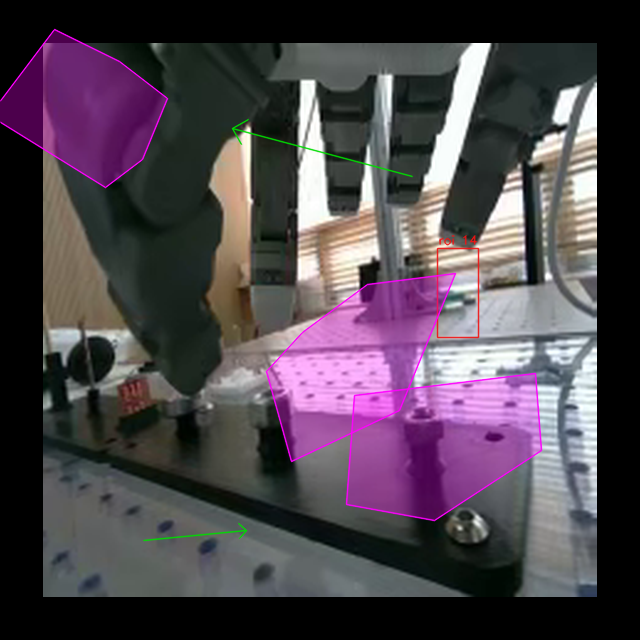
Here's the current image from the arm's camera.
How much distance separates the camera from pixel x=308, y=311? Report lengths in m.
About 3.119 m.
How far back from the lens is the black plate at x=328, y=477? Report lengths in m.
About 0.122 m.
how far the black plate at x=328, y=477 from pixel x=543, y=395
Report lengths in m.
About 0.120 m.
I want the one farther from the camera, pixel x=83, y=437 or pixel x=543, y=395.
Pixel x=83, y=437.
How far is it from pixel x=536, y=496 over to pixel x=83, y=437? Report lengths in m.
About 0.246 m.
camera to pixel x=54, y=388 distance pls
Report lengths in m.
About 0.303 m.
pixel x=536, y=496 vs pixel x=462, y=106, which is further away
Pixel x=462, y=106.
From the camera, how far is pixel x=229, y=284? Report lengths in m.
About 3.403 m.
